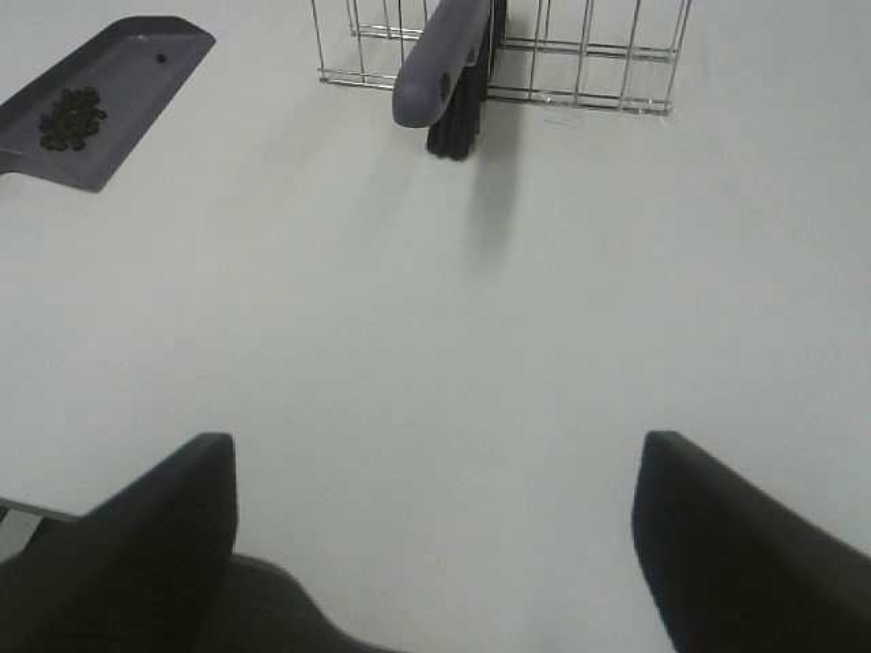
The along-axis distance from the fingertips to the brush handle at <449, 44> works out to 31.5 cm.
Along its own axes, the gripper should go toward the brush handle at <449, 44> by 1.4 cm to the right and 7.1 cm up.
